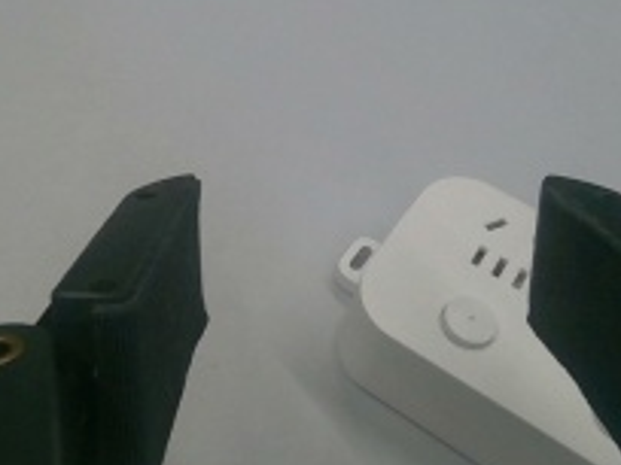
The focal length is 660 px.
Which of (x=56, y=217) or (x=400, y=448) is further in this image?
(x=56, y=217)

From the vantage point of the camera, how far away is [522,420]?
0.160m

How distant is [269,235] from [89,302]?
0.152m

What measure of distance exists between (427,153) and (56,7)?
173 millimetres

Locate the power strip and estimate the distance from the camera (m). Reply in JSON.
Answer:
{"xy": [479, 320], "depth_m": 0.172}

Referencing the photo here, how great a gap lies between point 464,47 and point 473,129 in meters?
0.056

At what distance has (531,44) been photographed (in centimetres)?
31.0

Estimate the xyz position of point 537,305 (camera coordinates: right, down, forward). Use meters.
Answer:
(0.034, 0.011, 0.102)

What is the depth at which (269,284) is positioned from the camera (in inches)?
8.23

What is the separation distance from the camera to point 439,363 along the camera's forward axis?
165mm

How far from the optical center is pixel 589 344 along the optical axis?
0.089m

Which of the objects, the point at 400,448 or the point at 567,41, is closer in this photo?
the point at 400,448

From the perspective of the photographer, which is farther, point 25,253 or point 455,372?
point 25,253

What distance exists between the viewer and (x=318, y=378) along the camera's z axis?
0.631ft

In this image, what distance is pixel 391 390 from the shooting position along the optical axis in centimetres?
18.2

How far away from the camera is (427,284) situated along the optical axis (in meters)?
0.179

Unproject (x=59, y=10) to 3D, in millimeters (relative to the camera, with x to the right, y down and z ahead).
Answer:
(-110, -97, 279)

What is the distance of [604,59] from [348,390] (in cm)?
21.7
